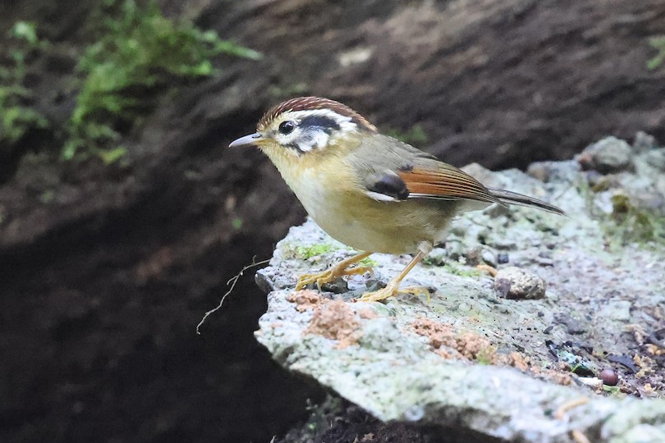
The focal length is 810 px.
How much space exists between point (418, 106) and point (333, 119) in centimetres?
156

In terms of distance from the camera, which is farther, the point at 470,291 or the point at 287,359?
the point at 470,291

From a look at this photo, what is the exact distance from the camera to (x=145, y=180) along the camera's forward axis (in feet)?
16.2

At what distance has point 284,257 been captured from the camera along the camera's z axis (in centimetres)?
349

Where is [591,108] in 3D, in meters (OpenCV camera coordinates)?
(1.55, -0.68, 4.86)

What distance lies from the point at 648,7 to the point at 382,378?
354 centimetres

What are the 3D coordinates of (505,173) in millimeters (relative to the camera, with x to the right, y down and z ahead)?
(1000, -278, 4691)

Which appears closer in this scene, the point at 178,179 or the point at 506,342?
the point at 506,342

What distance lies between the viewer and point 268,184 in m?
4.95

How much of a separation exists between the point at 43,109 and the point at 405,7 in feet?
7.67

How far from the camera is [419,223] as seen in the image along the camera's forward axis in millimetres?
3366

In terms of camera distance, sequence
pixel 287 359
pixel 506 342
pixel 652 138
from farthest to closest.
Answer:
1. pixel 652 138
2. pixel 506 342
3. pixel 287 359

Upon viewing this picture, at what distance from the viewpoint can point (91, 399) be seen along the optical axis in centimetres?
554

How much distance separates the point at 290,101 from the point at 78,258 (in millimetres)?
2271

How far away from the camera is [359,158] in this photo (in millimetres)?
3357

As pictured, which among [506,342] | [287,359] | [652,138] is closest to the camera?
[287,359]

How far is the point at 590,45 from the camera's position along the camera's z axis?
483 centimetres

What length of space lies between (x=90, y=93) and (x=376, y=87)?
5.75 feet

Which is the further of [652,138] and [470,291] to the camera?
[652,138]

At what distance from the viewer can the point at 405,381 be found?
2.10m

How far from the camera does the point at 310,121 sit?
3.46 meters

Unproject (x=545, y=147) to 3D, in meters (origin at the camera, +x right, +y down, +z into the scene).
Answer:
(1.29, -0.45, 4.90)

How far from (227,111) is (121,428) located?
7.93 ft
